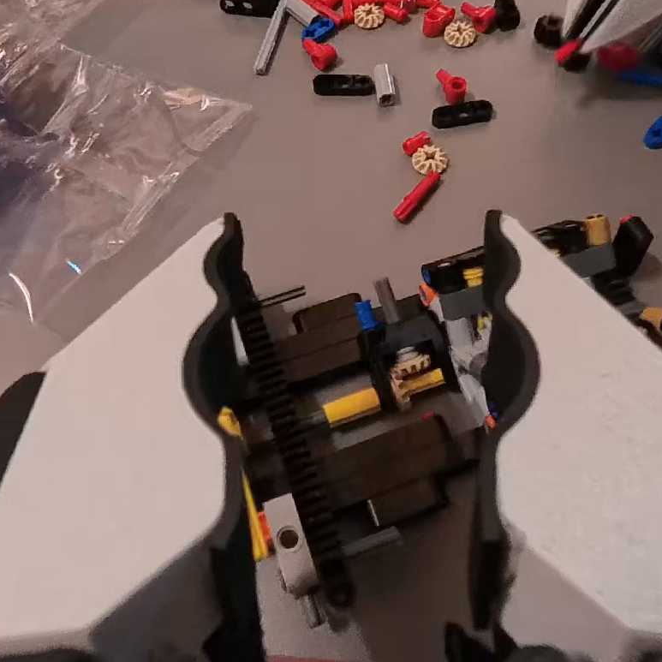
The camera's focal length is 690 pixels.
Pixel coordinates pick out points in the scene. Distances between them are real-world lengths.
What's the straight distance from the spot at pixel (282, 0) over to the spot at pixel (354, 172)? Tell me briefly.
Close to 3.7 inches.

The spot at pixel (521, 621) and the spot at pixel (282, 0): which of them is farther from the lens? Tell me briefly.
The spot at pixel (282, 0) is more distant.

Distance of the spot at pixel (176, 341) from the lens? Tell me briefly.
Depth: 3.9 inches.

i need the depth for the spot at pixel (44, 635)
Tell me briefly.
The depth is 2.6 inches.

